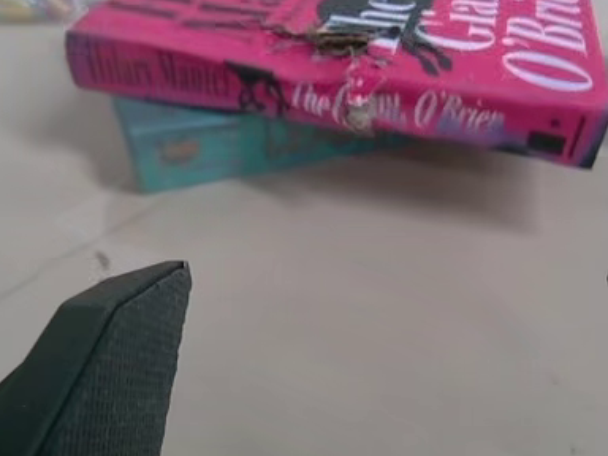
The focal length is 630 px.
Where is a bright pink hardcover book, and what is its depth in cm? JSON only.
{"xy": [485, 57], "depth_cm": 25.3}
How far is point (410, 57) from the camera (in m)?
0.248
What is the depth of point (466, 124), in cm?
23.6
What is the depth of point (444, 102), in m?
0.233
